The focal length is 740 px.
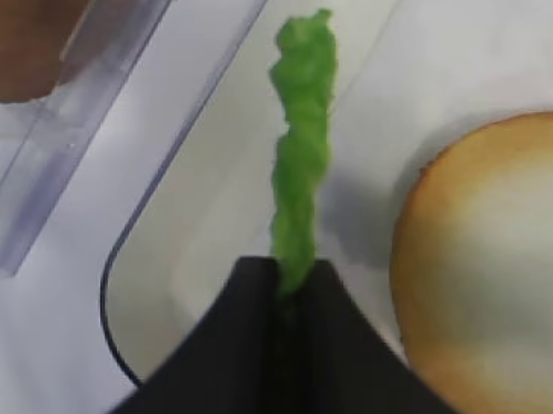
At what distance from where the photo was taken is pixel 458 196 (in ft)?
0.661

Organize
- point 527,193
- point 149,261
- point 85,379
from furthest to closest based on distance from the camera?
1. point 85,379
2. point 149,261
3. point 527,193

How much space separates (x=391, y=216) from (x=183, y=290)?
8.3 centimetres

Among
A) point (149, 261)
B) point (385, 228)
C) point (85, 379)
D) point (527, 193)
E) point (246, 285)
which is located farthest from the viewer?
point (85, 379)

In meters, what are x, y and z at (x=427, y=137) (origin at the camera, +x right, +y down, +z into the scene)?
(0.046, -0.021, 0.224)

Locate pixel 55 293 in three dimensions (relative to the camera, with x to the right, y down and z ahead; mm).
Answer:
(-87, 34, 301)

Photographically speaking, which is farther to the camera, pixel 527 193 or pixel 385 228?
pixel 385 228

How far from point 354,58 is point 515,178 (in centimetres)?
6.9

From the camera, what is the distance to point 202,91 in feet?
0.871

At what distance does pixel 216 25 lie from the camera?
26.4cm

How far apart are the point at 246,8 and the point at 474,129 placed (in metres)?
0.093

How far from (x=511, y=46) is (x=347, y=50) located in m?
0.052

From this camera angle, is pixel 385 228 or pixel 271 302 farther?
pixel 385 228

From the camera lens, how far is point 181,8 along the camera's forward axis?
0.272m

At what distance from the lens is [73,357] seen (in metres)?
0.296

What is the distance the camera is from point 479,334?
19.9 centimetres

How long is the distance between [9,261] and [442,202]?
192 mm

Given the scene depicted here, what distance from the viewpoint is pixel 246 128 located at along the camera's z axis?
249 mm

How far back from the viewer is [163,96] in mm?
276

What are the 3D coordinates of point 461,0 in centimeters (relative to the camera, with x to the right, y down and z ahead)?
(5.6, -6.2, 21.8)

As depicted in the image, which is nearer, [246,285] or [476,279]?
[246,285]

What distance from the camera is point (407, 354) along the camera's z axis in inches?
8.26

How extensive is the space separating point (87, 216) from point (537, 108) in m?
0.174
